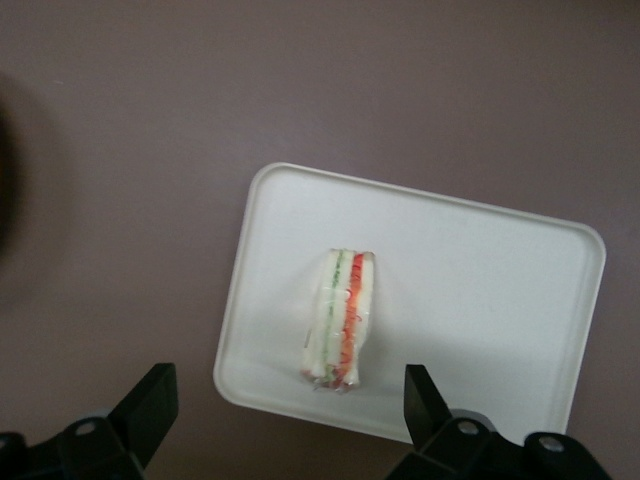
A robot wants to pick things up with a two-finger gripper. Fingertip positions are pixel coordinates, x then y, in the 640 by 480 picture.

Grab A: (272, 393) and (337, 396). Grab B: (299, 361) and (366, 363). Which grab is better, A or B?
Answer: B

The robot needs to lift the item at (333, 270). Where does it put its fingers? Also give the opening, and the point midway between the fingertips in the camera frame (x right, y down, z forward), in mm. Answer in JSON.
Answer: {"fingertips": [[300, 333], [376, 345]], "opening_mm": 70, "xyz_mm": [14, 86, 354]}

